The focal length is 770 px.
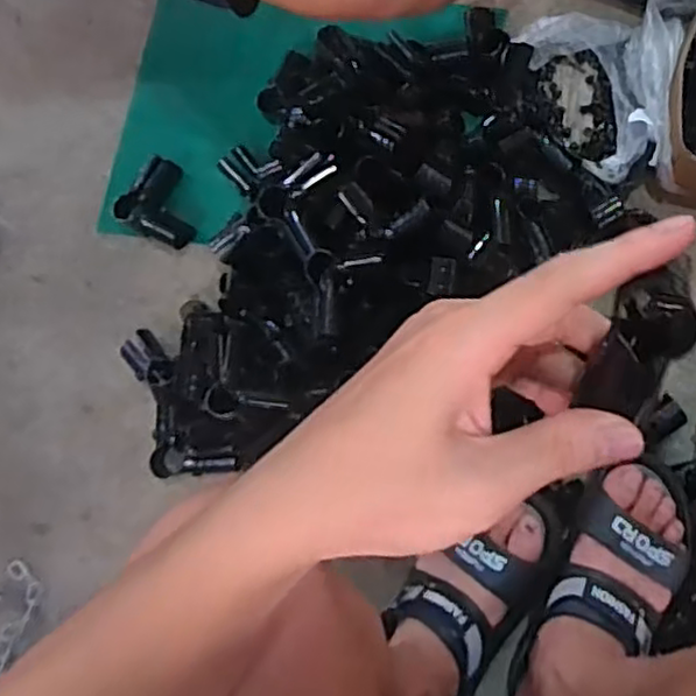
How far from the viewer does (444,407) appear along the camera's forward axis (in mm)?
274

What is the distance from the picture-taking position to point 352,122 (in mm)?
717

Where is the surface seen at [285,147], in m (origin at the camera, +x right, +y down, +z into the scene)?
(-0.059, -0.194, 0.741)

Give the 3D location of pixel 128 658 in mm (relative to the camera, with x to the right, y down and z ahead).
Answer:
(-71, 103, 317)

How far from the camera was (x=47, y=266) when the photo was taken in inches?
34.63

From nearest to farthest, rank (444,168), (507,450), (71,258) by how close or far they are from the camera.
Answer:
(507,450) → (444,168) → (71,258)

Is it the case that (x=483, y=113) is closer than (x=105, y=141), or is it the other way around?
(x=483, y=113)

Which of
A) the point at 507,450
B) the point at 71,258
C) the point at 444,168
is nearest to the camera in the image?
the point at 507,450

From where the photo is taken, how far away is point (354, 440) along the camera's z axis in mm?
289

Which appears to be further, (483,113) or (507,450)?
(483,113)

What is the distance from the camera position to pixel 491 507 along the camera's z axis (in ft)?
0.920

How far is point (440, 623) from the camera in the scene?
0.711 metres

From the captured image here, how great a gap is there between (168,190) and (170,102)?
103 mm

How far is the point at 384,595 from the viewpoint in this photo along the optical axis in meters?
0.803

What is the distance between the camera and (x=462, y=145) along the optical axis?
2.427ft

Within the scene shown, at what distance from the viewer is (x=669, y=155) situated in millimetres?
720

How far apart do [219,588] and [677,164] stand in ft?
2.015

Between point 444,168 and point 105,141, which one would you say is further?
point 105,141

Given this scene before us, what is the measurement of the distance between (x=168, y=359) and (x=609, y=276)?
632mm

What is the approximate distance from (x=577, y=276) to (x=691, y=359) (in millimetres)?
571

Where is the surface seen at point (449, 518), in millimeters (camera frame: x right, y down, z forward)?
(37, 56, 281)

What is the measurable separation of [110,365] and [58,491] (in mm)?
128

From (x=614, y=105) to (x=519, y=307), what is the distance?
59.4 cm
